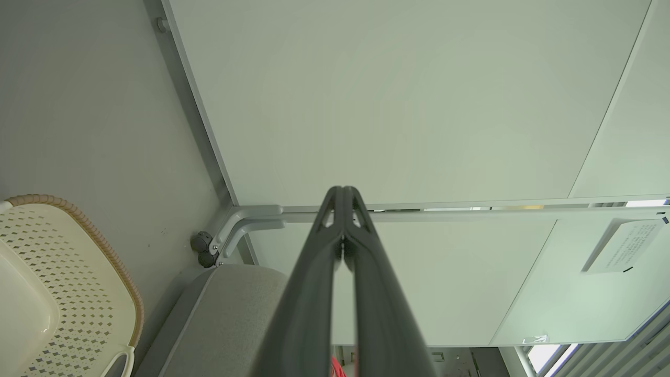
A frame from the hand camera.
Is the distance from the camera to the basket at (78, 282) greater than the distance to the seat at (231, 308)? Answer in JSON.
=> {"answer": false}
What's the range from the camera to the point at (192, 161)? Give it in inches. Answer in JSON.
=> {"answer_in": 30.8}
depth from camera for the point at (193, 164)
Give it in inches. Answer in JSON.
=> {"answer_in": 31.0}
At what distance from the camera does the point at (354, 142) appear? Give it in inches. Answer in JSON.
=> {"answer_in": 29.9}
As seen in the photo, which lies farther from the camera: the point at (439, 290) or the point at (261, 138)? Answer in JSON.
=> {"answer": "point at (439, 290)"}
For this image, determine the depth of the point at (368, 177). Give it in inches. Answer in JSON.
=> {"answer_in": 32.6}
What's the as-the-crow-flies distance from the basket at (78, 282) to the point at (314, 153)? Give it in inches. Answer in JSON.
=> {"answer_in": 23.0}
